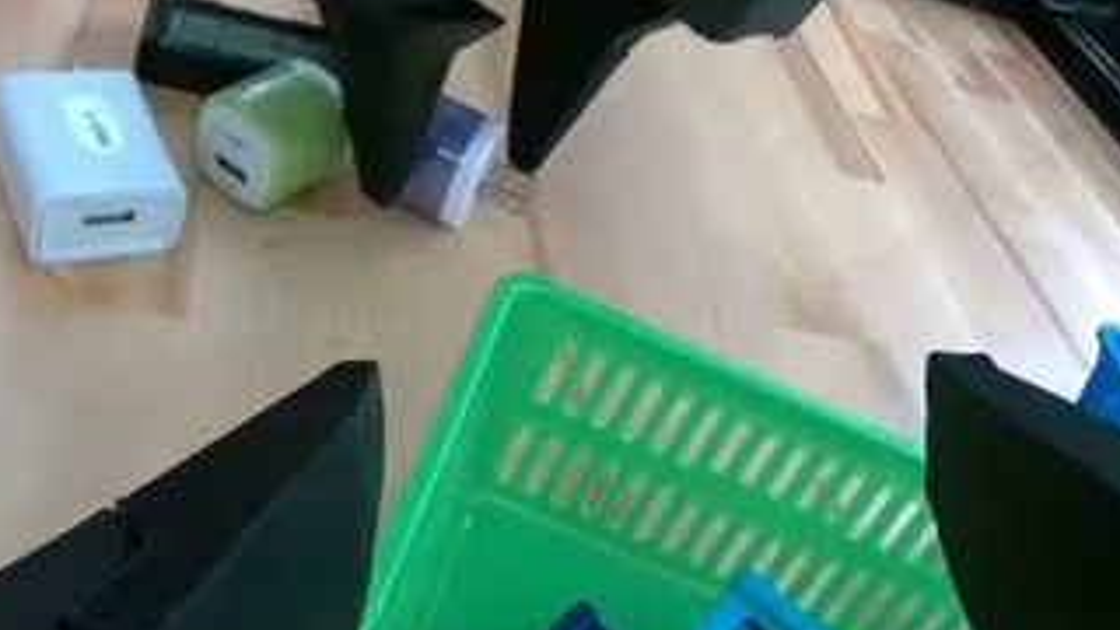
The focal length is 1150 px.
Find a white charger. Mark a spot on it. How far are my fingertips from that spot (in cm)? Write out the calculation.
Where the fingertips would meet: at (683, 417), depth ≈ 10.9 cm
White charger: at (92, 180), depth ≈ 26.9 cm
Forward = object depth - fingertip depth = 26.9 - 10.9 = 16.0 cm
Right of the fingertips ≈ -12.4 cm
Down from the fingertips ≈ -2.9 cm
Straight-line distance = √(forward² + right² + down²) = √(16.0² + (-12.4)² + (-2.9)²) = 20.4 cm
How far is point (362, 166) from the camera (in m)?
0.32
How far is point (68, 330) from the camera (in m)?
0.26
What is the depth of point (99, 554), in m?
0.07
